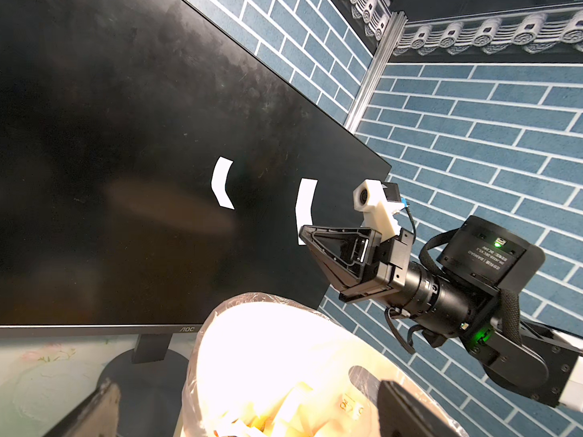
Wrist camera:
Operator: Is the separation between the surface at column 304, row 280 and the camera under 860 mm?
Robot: Yes
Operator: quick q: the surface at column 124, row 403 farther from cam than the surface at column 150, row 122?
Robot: Yes
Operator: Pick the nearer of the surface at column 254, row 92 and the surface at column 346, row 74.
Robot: The surface at column 254, row 92
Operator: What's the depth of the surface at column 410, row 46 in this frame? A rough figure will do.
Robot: About 836 mm
